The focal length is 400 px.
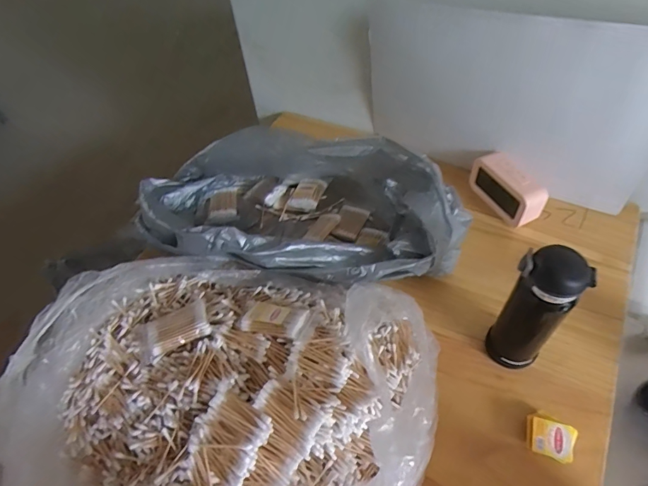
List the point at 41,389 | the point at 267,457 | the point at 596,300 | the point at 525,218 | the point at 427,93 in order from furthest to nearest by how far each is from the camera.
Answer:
1. the point at 427,93
2. the point at 525,218
3. the point at 596,300
4. the point at 41,389
5. the point at 267,457

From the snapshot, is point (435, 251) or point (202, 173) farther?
point (202, 173)

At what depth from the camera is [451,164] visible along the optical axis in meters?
0.796

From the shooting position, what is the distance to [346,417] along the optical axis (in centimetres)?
43.4

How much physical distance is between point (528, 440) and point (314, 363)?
0.281 m

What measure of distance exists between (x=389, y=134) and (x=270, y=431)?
25.32 inches

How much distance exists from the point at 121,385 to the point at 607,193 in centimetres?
79.2

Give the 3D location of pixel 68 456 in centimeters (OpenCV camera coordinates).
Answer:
(-28.5, 23.9, 45.3)

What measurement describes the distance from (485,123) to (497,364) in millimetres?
433

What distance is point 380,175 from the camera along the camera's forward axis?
0.665 meters

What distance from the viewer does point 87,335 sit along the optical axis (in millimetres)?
515

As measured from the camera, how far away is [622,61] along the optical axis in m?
0.557

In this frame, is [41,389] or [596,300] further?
[596,300]

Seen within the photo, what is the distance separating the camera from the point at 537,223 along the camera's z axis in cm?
70.0

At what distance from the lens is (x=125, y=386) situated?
488 mm

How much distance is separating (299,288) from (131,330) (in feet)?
0.752

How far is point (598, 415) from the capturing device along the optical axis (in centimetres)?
50.9

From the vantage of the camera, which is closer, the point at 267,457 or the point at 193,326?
the point at 267,457

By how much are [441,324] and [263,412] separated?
0.317m

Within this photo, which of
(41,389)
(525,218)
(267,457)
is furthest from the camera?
(525,218)

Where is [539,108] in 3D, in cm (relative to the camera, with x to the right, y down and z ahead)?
(36.0, -22.5, 66.7)

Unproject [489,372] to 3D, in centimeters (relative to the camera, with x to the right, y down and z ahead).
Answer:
(23.1, 18.1, 55.9)

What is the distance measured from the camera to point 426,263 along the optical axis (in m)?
0.552
